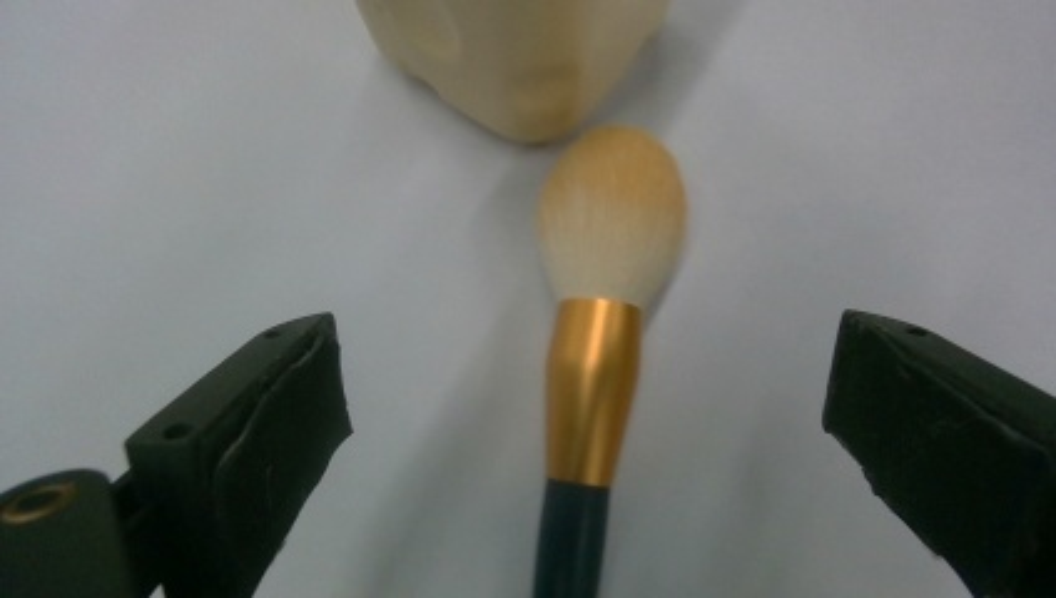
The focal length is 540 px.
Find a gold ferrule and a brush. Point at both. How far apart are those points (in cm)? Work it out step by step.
Gold ferrule: at (591, 365), depth ≈ 13.3 cm
Brush: at (613, 195), depth ≈ 13.3 cm
Offset across the image ≈ 4.2 cm
Depth offset = 13.3 - 13.3 = 0.0 cm
Distance = √(offset across the image² + depth offset²) = √(4.2² + 0.0²) = 4.2 cm
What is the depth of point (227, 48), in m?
0.189
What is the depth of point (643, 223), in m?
0.135
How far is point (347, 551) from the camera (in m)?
0.145
